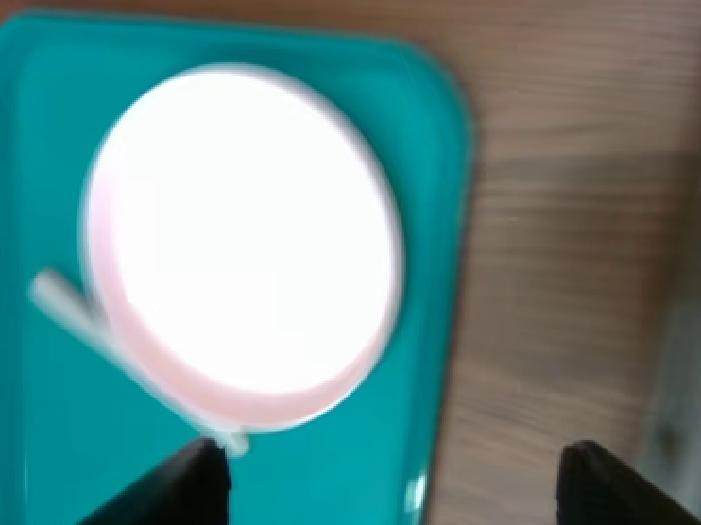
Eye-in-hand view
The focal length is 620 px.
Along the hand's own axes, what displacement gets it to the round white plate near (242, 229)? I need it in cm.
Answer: 8.0 left, 5.5 down, 22.6 forward
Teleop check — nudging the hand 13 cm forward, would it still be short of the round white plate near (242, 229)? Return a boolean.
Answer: true
